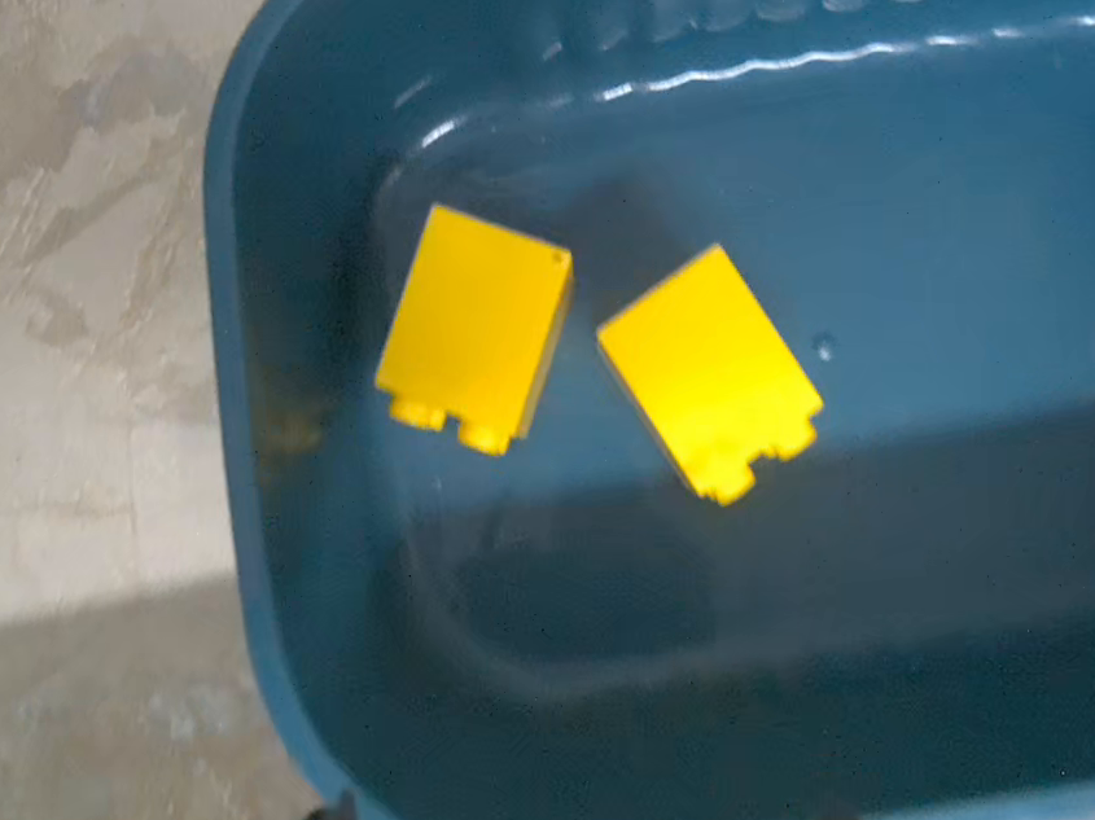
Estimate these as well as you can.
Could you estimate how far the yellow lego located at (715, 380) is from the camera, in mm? Estimated at 180 mm.
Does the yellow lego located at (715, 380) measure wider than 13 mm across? yes
